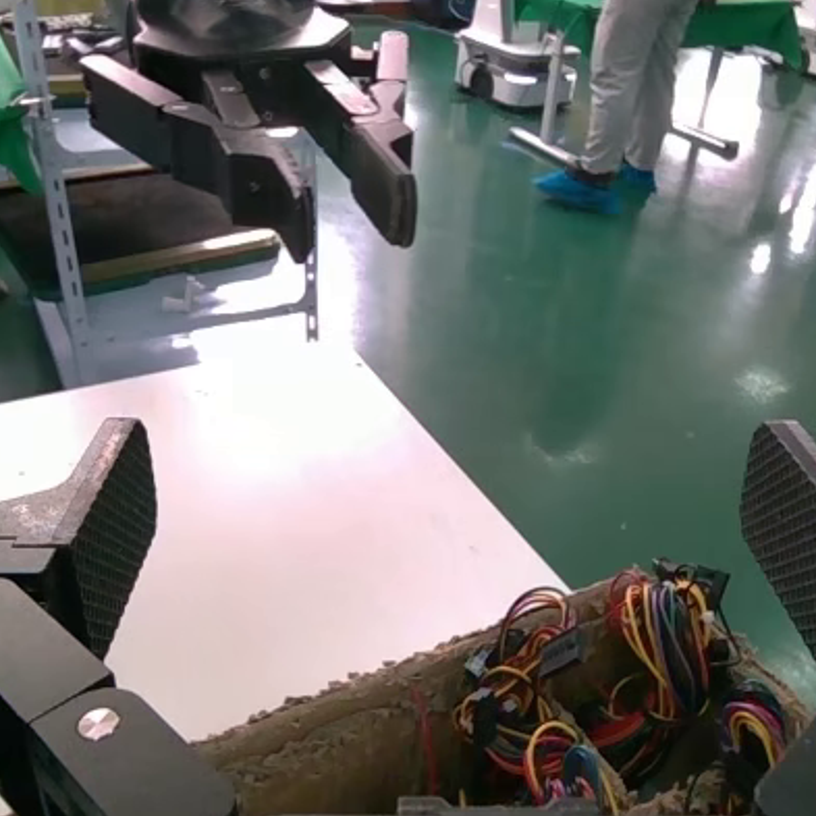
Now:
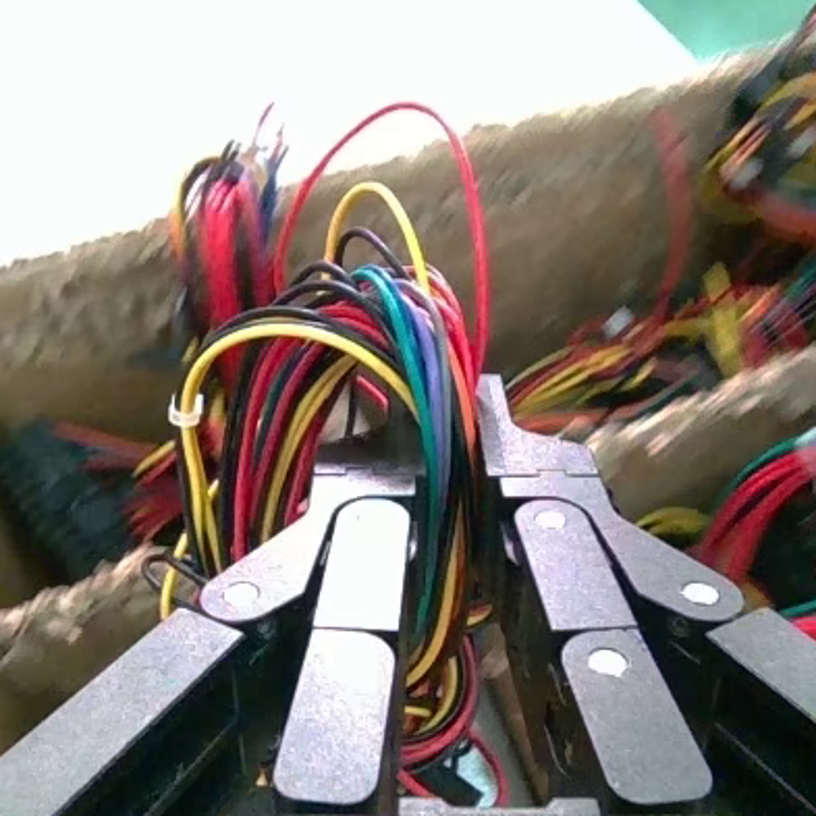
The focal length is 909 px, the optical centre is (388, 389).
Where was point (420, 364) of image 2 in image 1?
out of view
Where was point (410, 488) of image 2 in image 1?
out of view
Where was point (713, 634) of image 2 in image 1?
on the gripper
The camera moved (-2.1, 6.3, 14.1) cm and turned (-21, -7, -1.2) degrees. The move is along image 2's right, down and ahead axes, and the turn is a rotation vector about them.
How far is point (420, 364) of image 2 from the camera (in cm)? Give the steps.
Same point in image 1: out of view, so can't triangulate
Estimated depth: about 13.8 cm
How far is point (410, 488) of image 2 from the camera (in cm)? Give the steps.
Same point in image 1: out of view, so can't triangulate
Estimated depth: about 12.7 cm
